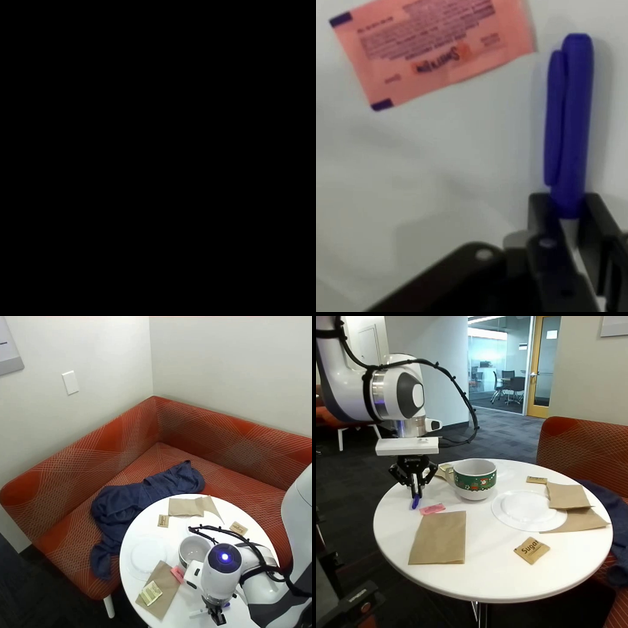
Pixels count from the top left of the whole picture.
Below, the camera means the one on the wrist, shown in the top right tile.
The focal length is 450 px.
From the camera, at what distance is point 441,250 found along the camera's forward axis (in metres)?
0.178

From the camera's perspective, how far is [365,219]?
0.571 ft

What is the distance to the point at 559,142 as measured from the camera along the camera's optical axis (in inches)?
5.96

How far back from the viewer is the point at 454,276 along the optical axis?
109mm

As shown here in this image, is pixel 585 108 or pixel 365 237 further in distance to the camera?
pixel 365 237

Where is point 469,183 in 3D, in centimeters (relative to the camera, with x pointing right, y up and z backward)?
(-0.1, -1.1, -16.9)

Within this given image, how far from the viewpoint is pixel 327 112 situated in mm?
162

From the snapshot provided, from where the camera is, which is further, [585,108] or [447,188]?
[447,188]

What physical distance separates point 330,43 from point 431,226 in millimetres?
76

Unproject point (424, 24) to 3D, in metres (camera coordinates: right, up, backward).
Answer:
(-0.016, 0.044, -0.151)

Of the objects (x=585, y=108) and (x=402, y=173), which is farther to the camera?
(x=402, y=173)

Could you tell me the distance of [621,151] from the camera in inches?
6.51

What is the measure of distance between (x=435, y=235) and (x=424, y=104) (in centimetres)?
5.2

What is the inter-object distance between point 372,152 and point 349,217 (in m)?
0.028

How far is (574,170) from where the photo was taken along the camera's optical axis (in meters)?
0.151

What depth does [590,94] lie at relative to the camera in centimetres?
14.6

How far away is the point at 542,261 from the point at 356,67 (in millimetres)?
91
